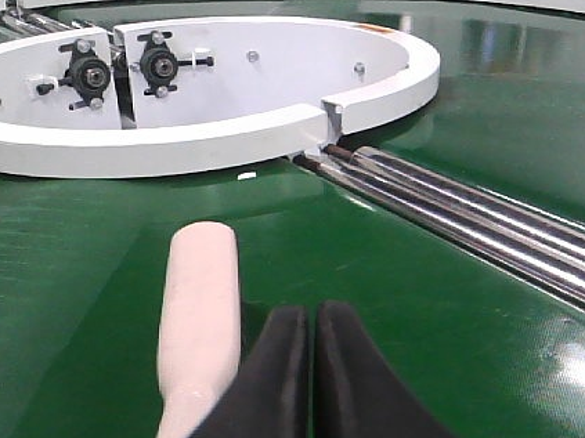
Is pixel (119, 112) or is pixel (564, 71) the farther one from the camera? Reply in plain English.
Pixel (119, 112) is the more distant one.
Of the two, pixel (151, 144) and pixel (71, 83), which is closest to the camera? Reply in plain English.
Pixel (151, 144) is closer to the camera.
What's the camera's distance to pixel (551, 243) (cm)? Reply in plain English.
49.8 centimetres or so.
Tell me the distance from the viewpoint to pixel (540, 317). Answer in cm. Reply in plain English.
Close to 41.5 centimetres.
Is pixel (156, 36) less than 47 centimetres away from where the picture was taken?
No
How far are pixel (540, 317) and pixel (551, 243) from each other (cm)? Reply in plain English.
10.0 centimetres or so.
If you measured straight from pixel (119, 112) to pixel (71, 83) with a ruler, what would you get (cm)? Reply in plain English.
Estimated: 10.0 centimetres.
